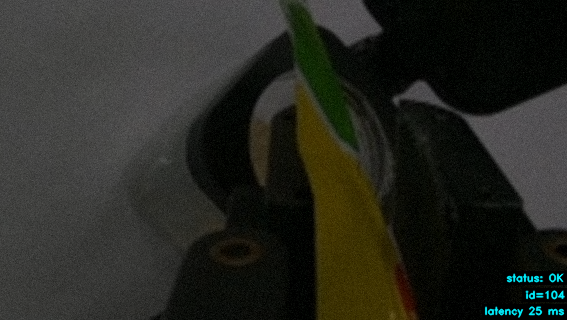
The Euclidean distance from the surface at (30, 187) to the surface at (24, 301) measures 4.2 centimetres.
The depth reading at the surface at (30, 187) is 24.3 centimetres.
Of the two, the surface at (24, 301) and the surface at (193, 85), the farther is the surface at (193, 85).
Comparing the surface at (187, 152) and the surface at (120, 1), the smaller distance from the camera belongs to the surface at (187, 152).
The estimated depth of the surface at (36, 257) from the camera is 24.0 centimetres.
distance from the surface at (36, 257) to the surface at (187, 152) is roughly 8.1 centimetres
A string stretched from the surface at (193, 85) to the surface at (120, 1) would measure 4.8 centimetres.
